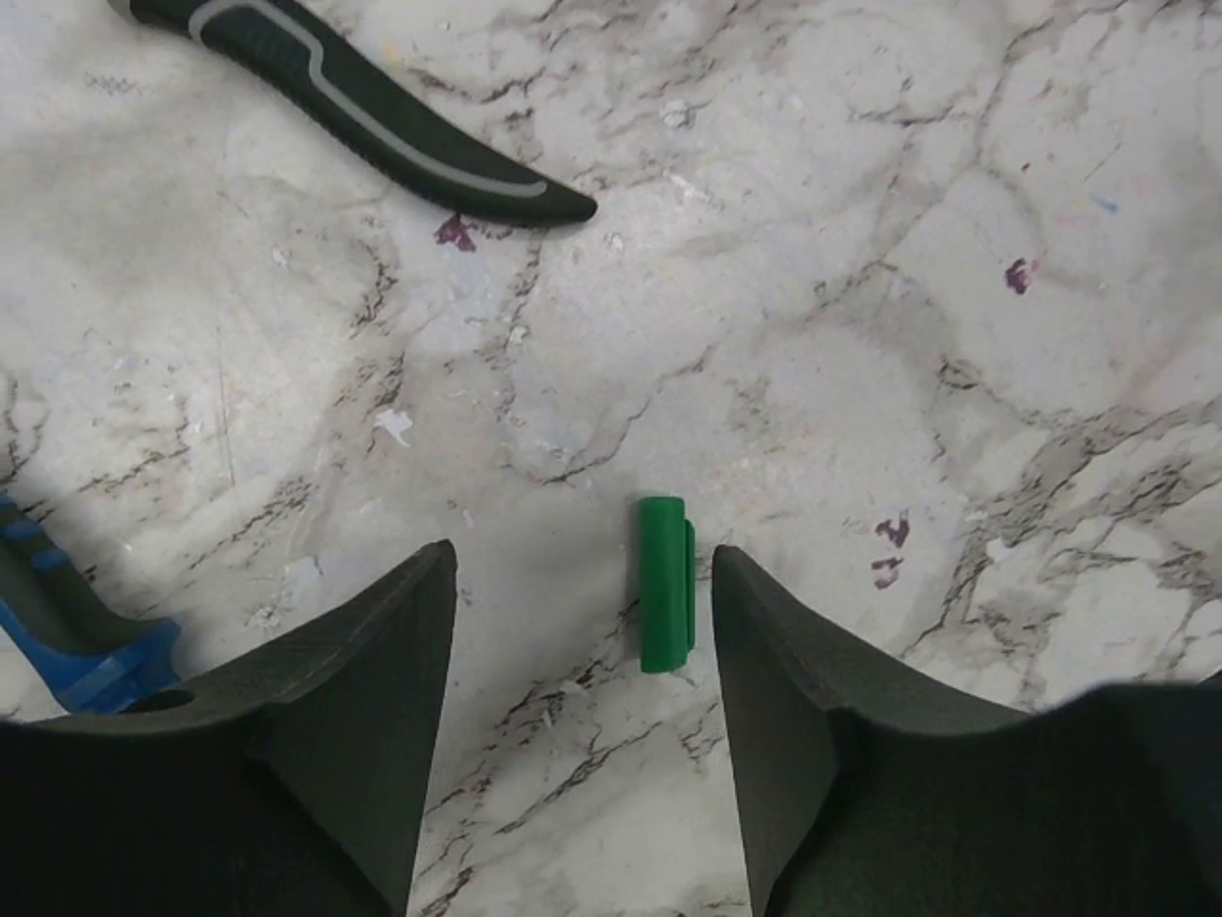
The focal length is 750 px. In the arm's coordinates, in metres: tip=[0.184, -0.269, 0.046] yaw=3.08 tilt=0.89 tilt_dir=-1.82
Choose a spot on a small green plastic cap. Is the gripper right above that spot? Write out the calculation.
Small green plastic cap: pixel (669, 535)
Going straight down, the gripper lands at: (557, 544)
Gap right in the image ≈ 0.026 m
Gap up in the image ≈ 0.003 m
Image right, in the arm's axes = (cos(yaw), sin(yaw)) = (cos(3.08), sin(3.08)) = (-0.998, 0.062)
Image up, in the arm's axes = (-sin(yaw), cos(yaw)) = (-0.062, -0.998)
Move = gap right × image right + gap up × image up = 0.026 × (-0.998, 0.062) + 0.003 × (-0.062, -0.998) = (-0.026, -0.001) m
Goal = tip + move = (0.184, -0.269) + (-0.026, -0.001) = (0.158, -0.270) m
Distance to move = √((-0.026)² + (-0.001)²) = 0.026 m
Lined up (within 0.02 m)? 0.026 ≥ 0.02, so no
